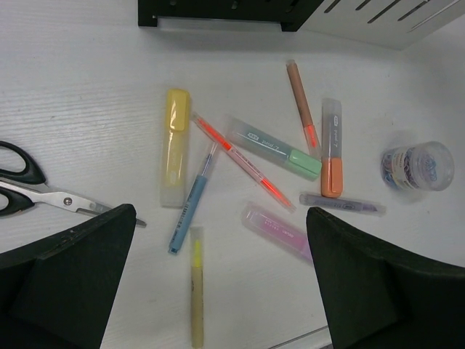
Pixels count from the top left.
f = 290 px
[request] To give the pink-purple marker seen at column 259, row 219 more sideways clearance from the yellow marker seen at column 178, row 99, which way should the pink-purple marker seen at column 259, row 219 be slid in the image, left or right?
A) left
B) right
[reply] B
[request] In image terms, which way, right or left, should the gripper shift to go from the yellow marker seen at column 178, row 99 over to the pink-purple marker seen at column 259, row 219?
A) left
B) right
[reply] B
